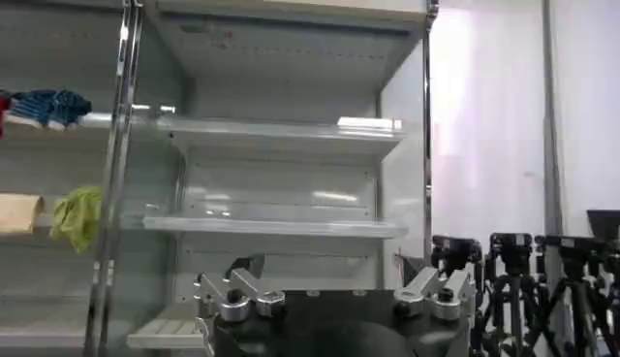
- Camera distance of point [404, 150] in centimetres? Return JSON.
- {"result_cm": 122}
- Assess if point [80, 328] is at a larger distance from the camera than point [331, 165]. Return JSON.
- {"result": false}
- Find the depth of point [86, 102]. [centimetres] Return JSON.
- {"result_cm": 112}
- Can you tell me which is farther away, point [264, 105] or point [43, 113]? Return JSON.
- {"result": "point [264, 105]"}
- Give me the depth of point [558, 48]. [centimetres] Return JSON.
- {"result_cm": 194}
- Quick check: how far is point [331, 165] from point [80, 328] in centimetres? Return JSON.
- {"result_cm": 111}
- How far would I have to move to get from point [404, 150] to point [558, 48] in a straight line in centimetres? Return JSON.
- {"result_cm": 153}
